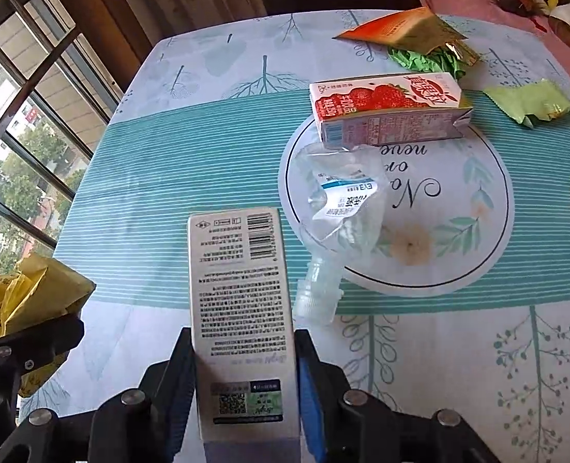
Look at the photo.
Query: Depth estimate for the tall white printed cardboard box, please. Measure in inches.
Result: 4.1 inches
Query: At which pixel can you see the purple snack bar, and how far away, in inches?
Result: can't see any purple snack bar
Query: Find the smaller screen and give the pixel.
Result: not in this picture
Query: Depth to the counter located at (172,175), please. Measure in inches.
Result: 11.1 inches
